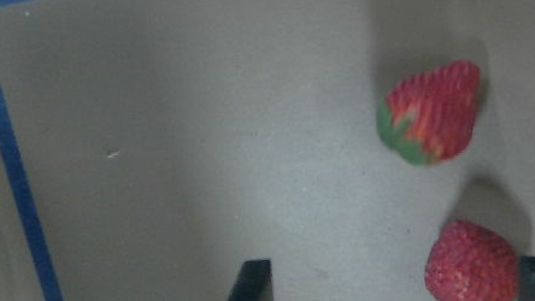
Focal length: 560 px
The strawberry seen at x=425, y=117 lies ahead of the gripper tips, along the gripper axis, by 3.0 cm.
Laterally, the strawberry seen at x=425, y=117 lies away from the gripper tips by 1.2 cm to the right.
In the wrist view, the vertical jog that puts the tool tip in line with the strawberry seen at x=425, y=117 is 4.3 cm up.
